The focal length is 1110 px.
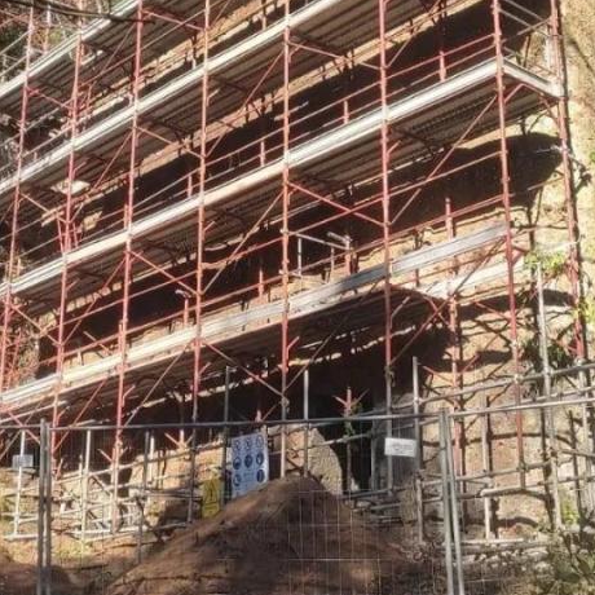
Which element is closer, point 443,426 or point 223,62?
point 443,426

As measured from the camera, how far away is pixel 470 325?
12.7 meters

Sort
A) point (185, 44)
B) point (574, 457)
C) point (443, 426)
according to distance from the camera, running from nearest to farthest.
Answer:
point (443, 426), point (574, 457), point (185, 44)

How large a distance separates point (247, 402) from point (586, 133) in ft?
20.8

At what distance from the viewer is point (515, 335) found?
38.3ft

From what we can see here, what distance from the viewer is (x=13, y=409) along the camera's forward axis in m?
19.3

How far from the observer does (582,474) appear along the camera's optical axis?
10.7 meters

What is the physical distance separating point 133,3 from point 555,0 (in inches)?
312

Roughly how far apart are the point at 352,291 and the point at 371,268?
1.22 feet

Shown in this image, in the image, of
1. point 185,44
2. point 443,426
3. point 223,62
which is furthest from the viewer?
point 185,44

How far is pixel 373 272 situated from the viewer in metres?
13.1

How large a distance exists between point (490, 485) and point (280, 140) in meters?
7.48

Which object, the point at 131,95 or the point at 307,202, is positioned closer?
the point at 307,202

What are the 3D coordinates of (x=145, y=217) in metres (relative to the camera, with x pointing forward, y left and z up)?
(17.89, 2.41, 1.28)

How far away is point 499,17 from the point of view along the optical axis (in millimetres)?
13358

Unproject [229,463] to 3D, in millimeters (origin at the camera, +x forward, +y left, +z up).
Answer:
(13365, 791, -1965)

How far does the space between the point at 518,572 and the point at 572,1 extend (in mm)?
8603

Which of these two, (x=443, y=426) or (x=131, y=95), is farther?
(x=131, y=95)

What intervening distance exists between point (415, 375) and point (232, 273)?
512 centimetres

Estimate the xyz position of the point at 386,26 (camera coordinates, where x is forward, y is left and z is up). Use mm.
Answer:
(14693, -1191, 3650)

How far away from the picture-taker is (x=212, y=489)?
13.7 meters

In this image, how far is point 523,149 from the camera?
13025mm

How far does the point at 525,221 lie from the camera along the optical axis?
1272cm
